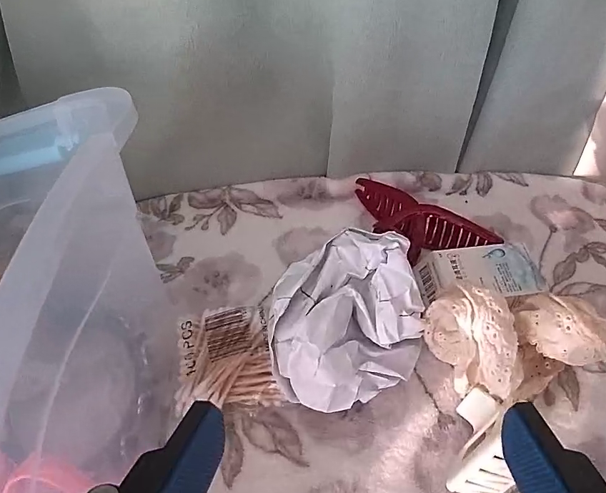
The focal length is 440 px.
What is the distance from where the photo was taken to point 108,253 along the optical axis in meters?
0.195

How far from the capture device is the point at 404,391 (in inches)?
9.73

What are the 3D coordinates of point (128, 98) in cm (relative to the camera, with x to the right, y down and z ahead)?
(-8.4, -7.1, 19.0)

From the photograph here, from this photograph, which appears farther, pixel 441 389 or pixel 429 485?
pixel 441 389

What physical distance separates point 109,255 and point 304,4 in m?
0.206

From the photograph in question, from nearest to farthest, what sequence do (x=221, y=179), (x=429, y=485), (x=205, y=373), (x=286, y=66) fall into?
(x=429, y=485) < (x=205, y=373) < (x=286, y=66) < (x=221, y=179)

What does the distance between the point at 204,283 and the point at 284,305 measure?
128 mm

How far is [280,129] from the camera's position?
13.75 inches

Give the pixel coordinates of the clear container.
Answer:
(27,315)

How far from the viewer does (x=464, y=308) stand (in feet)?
0.658

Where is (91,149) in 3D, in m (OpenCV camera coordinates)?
(-0.085, -0.040, 0.159)

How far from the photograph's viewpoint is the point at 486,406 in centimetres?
20.9

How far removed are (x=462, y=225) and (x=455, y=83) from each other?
0.345ft

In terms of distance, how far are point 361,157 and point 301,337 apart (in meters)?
0.194

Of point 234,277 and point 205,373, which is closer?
point 205,373

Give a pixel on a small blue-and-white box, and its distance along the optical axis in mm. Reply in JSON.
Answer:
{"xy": [495, 269], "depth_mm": 272}

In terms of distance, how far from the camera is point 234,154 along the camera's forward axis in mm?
364

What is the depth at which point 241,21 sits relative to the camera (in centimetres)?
27.6

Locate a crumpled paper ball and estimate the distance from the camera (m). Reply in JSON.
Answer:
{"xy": [341, 323], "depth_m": 0.214}

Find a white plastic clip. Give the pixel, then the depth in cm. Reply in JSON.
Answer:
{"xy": [481, 455], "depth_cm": 17.8}

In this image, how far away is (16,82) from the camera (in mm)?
309
